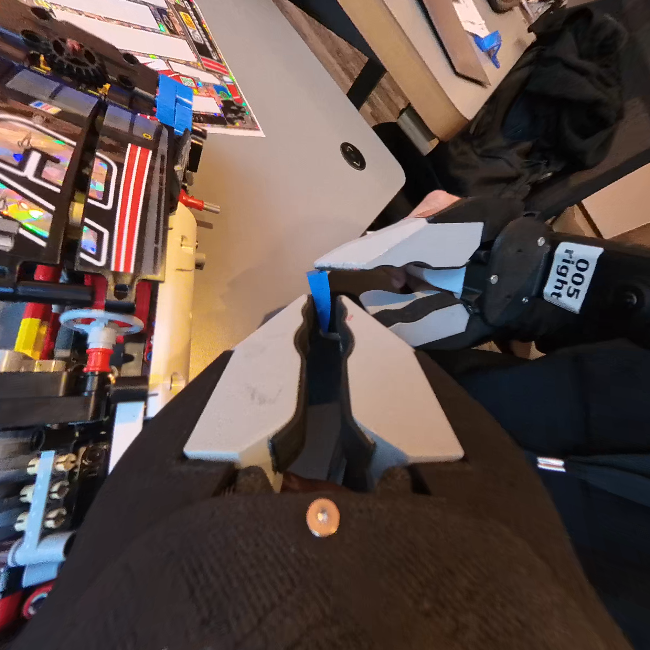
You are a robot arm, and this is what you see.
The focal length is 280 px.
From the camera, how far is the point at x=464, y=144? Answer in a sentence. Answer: In camera coordinates, the point at x=464, y=144 has a depth of 26.9 inches.
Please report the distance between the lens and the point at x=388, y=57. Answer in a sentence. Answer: The point at x=388, y=57 has a depth from the camera of 11.6 inches.
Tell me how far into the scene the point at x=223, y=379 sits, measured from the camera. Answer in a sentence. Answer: The camera's distance to the point at x=223, y=379 comes out to 3.3 inches.
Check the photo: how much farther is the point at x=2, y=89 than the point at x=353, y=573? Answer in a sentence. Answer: The range offset of the point at x=2, y=89 beyond the point at x=353, y=573 is 1.9 inches.
